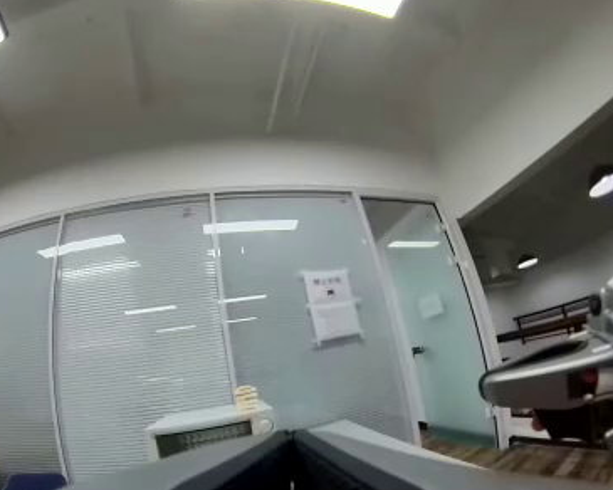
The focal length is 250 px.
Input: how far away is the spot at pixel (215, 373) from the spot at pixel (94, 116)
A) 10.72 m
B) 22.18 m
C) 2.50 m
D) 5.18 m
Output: C
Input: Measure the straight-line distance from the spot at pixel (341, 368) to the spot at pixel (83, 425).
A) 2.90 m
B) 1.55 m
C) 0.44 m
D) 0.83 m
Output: B
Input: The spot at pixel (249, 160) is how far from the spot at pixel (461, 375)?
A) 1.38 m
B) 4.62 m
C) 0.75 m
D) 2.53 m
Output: D
